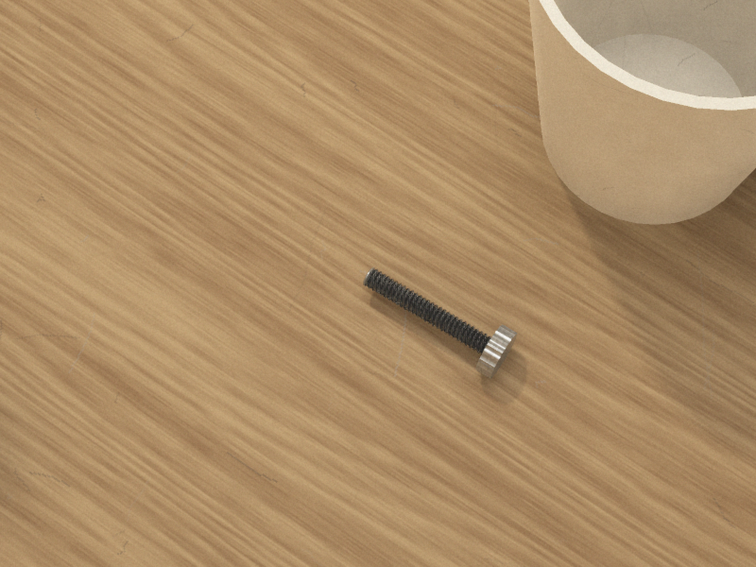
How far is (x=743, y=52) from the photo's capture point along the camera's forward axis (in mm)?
447

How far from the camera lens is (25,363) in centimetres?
43.2

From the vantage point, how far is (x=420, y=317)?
0.429m

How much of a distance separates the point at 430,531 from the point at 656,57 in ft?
0.508

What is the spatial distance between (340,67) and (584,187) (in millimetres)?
82

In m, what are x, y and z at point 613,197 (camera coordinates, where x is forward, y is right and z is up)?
(0.430, 0.064, 0.024)

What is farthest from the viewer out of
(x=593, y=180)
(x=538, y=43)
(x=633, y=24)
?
(x=633, y=24)

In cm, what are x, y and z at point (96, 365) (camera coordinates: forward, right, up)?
(43.2, -7.7, -2.2)

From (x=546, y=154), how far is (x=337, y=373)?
0.292 feet

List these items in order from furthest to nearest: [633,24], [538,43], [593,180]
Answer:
[633,24]
[593,180]
[538,43]

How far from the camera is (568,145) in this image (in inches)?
16.44

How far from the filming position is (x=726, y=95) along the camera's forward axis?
1.495 feet

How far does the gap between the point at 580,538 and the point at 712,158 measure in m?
0.106

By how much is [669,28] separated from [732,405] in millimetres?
113

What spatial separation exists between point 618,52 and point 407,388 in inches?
4.70

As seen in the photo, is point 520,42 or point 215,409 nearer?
point 215,409

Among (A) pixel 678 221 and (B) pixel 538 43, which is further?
(A) pixel 678 221

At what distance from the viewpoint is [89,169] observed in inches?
17.82

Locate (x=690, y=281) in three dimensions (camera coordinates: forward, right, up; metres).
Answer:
(0.440, 0.087, 0.001)

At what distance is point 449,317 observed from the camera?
1.399ft

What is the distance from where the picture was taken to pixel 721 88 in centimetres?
45.7

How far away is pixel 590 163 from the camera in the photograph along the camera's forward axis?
16.36 inches
